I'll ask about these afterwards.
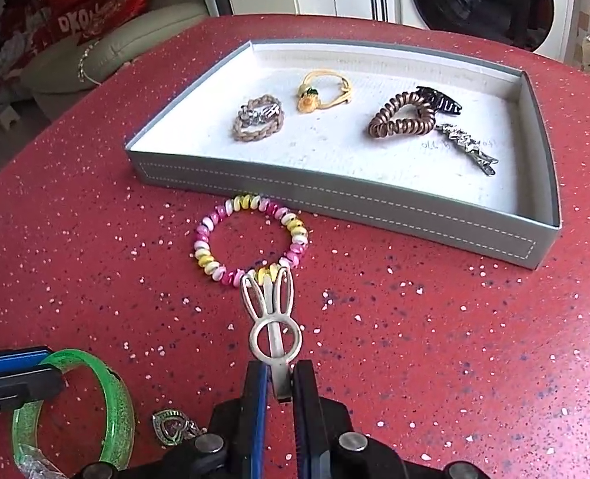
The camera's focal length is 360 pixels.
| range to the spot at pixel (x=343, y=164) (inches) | 9.7 |
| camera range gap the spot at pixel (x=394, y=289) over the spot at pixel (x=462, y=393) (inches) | 1.6 |
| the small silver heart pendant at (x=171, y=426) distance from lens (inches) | 5.8 |
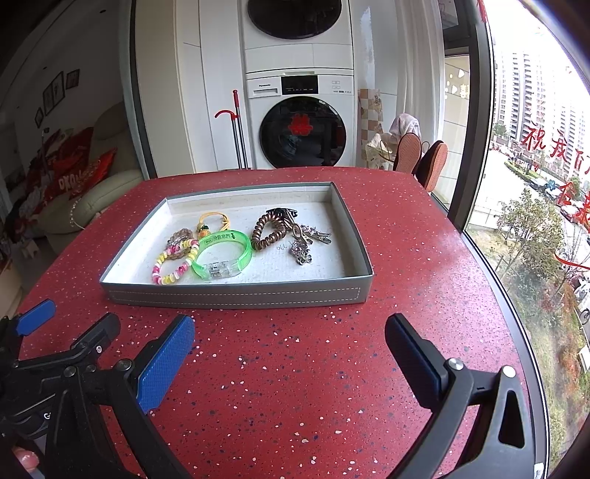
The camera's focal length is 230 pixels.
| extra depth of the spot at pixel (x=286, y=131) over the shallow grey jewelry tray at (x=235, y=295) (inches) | 38.1 |
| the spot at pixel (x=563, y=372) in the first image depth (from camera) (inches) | 5.4 |
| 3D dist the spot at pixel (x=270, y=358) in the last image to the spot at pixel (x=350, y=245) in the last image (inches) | 6.0 |
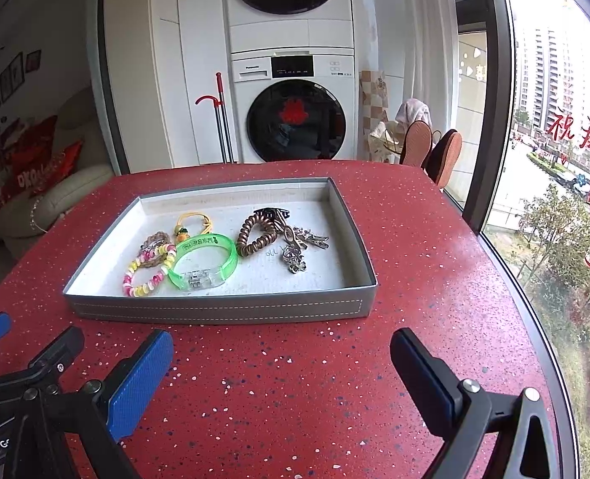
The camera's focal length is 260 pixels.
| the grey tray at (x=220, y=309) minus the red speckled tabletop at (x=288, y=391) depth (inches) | 1.3 |
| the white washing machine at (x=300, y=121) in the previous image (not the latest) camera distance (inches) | 43.8 |
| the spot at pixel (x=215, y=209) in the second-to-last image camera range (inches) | 14.4 |
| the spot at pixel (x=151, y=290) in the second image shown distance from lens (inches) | 7.5 |
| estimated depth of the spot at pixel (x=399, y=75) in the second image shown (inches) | 32.7 |
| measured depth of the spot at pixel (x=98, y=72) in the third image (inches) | 30.0 |
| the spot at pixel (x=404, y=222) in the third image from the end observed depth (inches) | 7.7 |
